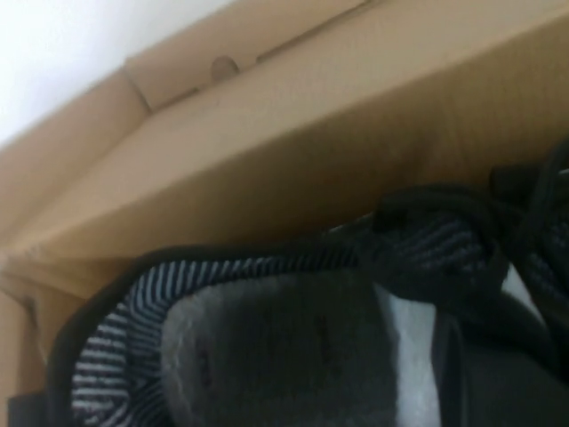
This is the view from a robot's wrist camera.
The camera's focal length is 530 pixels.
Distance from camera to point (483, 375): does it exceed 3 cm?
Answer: Yep.
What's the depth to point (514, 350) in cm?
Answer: 8.6 cm.
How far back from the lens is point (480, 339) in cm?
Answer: 9.1 cm.
